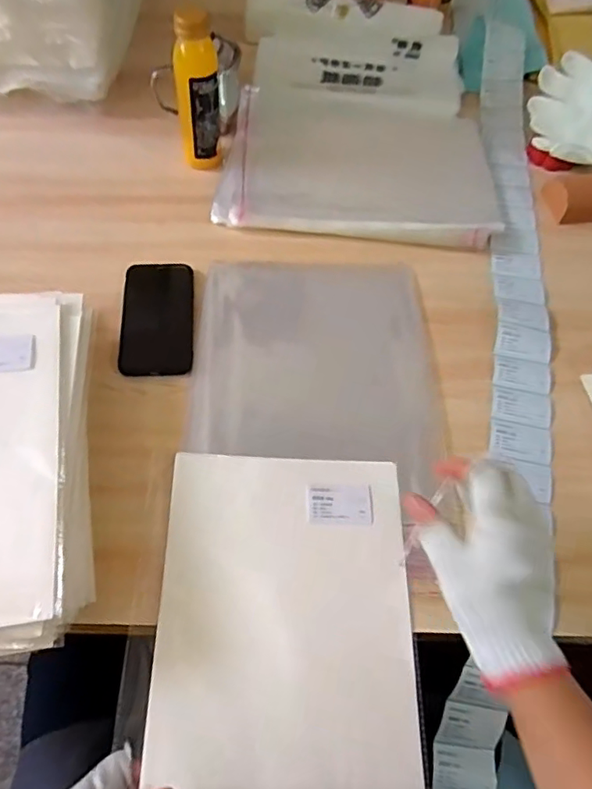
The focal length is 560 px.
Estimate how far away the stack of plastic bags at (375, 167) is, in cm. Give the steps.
Edges: (222, 167), (501, 209)
Physical size across the view ~ 39.4 cm
Size in pixels = sqrt((501 - 222)**2 + (209 - 167)**2) = 282 px
Depth = focal length * physical size / size in pixels = 560 * 39.4 / 282 = 78.2 cm
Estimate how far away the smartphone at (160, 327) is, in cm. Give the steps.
Edges: (155, 264), (155, 376)
Physical size across the view ~ 12.9 cm
Size in pixels = 376 - 264 = 112 px
Depth = focal length * physical size / size in pixels = 560 * 12.9 / 112 = 64.5 cm
